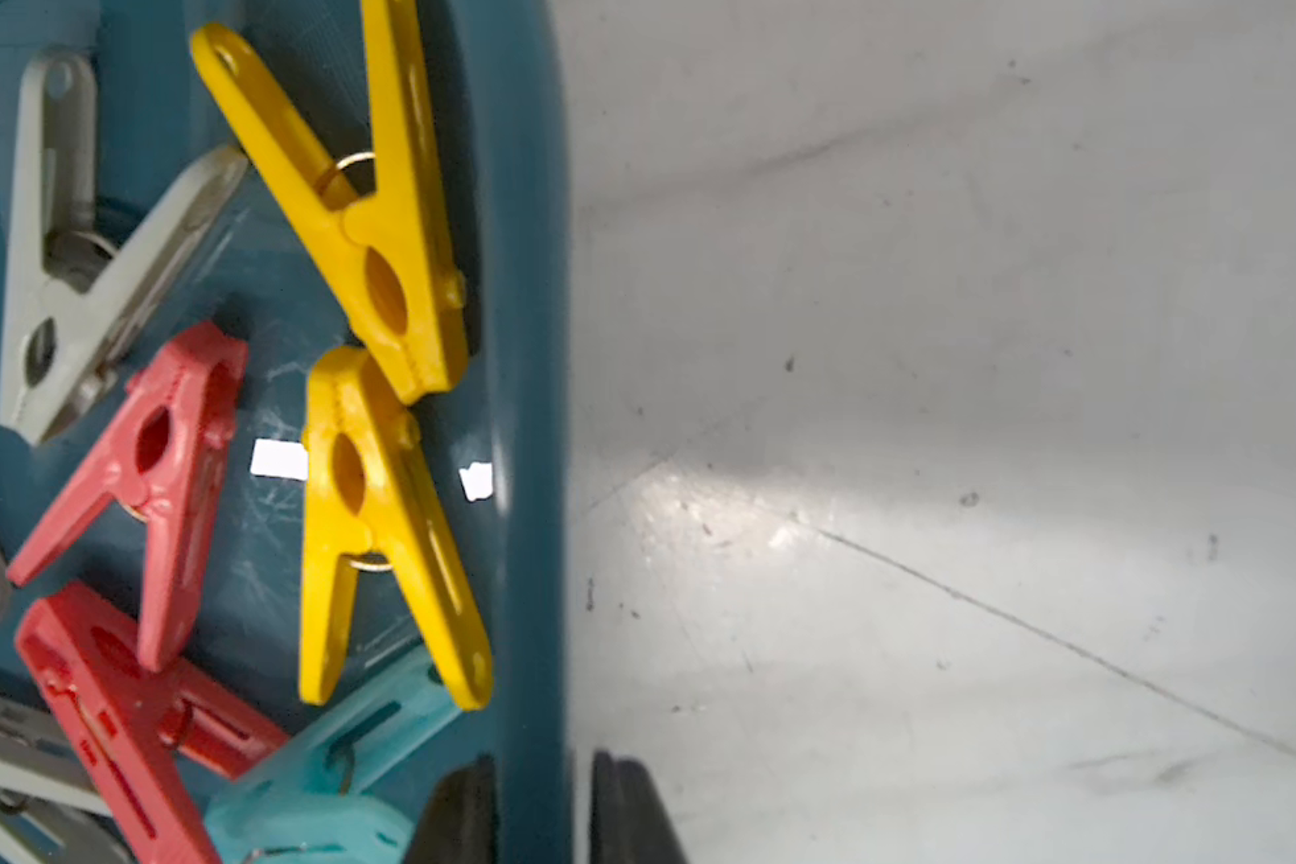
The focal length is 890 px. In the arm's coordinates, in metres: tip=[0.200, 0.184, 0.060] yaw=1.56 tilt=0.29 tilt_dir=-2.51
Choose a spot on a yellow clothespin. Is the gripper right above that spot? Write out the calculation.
Yellow clothespin: pixel (378, 243)
Spot straight below the gripper: (554, 813)
Offset right in the image ≈ -0.030 m
Offset up in the image ≈ 0.051 m
Image right, in the arm's axes = (cos(yaw), sin(yaw)) = (cos(1.56), sin(1.56)) = (0.011, 1.000)
Image up, in the arm's axes = (-sin(yaw), cos(yaw)) = (-1.000, 0.011)
Move = offset right × image right + offset up × image up = -0.030 × (0.011, 1.000) + 0.051 × (-1.000, 0.011) = (-0.051, -0.029) m
New position = tip + move = (0.200, 0.184) + (-0.051, -0.029) = (0.149, 0.155) m
Distance to move = √((-0.051)² + (-0.029)²) = 0.059 m
Lined up (within 0.02 m)? 0.059 ≥ 0.02, so no
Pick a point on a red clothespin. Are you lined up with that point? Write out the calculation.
Red clothespin: pixel (131, 711)
Spot straight below the gripper: (554, 813)
Offset right in the image ≈ -0.075 m
Offset up in the image ≈ -0.023 m, ignoring height (the point only appears above the landing spot because of the viewpoint)
Image right, in the arm's axes = (cos(yaw), sin(yaw)) = (cos(1.56), sin(1.56)) = (0.011, 1.000)
Image up, in the arm's axes = (-sin(yaw), cos(yaw)) = (-1.000, 0.011)
Move = offset right × image right + offset up × image up = -0.075 × (0.011, 1.000) + (-0.023) × (-1.000, 0.011) = (0.022, -0.075) m
New position = tip + move = (0.200, 0.184) + (0.022, -0.075) = (0.222, 0.109) m
Distance to move = √(0.022² + (-0.075)²) = 0.078 m
Lined up (within 0.02 m)? 0.078 ≥ 0.02, so no
